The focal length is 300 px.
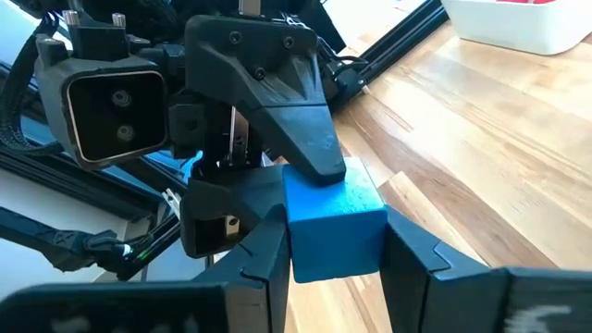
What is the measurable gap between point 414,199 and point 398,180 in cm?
4.1

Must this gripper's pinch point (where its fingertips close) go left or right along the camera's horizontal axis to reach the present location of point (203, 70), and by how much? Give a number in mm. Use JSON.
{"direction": "left", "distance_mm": 51}

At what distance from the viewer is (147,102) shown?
0.148 m

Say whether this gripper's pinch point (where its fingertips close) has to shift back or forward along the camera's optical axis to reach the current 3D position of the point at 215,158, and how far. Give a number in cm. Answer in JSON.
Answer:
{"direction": "forward", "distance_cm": 6.0}

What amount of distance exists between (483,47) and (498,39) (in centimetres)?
2.8

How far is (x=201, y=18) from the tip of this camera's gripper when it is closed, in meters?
0.091

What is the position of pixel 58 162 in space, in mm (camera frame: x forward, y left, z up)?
(2443, 2004, 40)

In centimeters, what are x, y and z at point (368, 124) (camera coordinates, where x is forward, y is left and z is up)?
(52.1, -11.5, 7.4)

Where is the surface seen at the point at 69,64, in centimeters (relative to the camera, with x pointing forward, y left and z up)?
(12.8, 10.0, 4.4)

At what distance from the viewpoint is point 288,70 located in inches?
5.32

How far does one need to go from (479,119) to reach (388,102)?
16.3cm

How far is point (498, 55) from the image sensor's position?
440 mm

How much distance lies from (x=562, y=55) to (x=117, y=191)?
3205 mm

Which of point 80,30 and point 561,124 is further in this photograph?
point 561,124

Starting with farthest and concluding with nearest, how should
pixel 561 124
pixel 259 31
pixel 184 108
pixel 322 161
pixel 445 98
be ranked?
pixel 445 98 → pixel 561 124 → pixel 184 108 → pixel 259 31 → pixel 322 161

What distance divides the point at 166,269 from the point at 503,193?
7.854 ft

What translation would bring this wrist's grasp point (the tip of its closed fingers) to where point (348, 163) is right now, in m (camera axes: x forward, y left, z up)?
(0.001, -0.006, 0.020)

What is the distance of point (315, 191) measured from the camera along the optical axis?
0.318 feet

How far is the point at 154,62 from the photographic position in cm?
14.7

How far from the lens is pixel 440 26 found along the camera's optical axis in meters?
0.559

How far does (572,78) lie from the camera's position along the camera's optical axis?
354 mm

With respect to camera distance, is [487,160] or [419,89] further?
[419,89]

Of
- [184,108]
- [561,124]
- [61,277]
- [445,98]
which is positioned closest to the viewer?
[184,108]

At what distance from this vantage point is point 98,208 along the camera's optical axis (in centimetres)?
283.9

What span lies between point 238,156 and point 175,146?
0.034 m

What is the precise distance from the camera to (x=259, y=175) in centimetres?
16.8

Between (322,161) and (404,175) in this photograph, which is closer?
(322,161)
